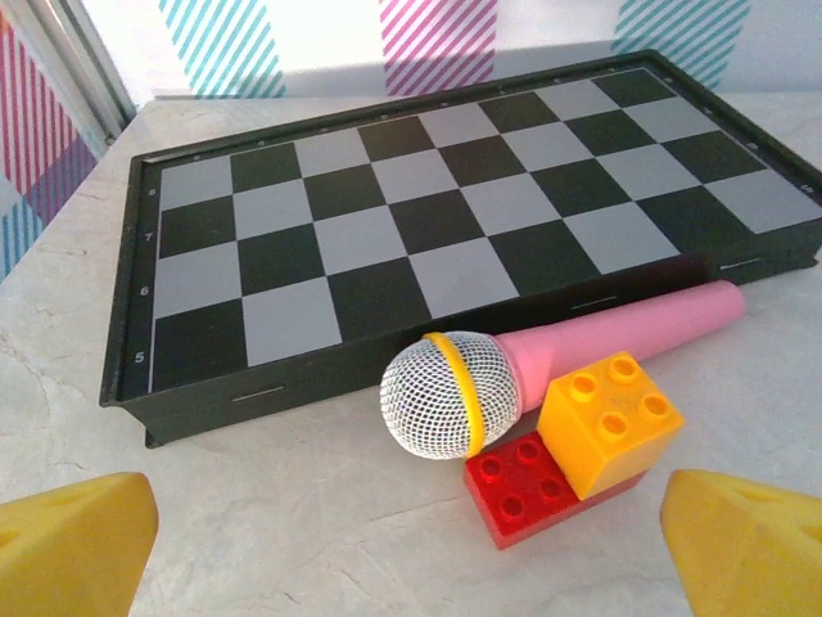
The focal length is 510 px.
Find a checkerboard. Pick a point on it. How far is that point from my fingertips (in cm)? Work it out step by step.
Where the fingertips would meet: pixel (407, 501), depth: about 9.3 cm
Checkerboard: pixel (326, 234), depth: about 25.6 cm
Ahead = object depth - fingertip depth = 25.6 - 9.3 = 16.3 cm
Right of the fingertips: about -4.0 cm
Down from the fingertips: about -7.3 cm
Total distance = sqrt(ahead^2 + right^2 + down^2) = sqrt(16.3^2 + (-4.0)^2 + (-7.3)^2) = 18.3 cm
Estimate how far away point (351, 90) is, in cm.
43.0
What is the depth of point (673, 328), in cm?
23.1
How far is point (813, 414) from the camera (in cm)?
22.1
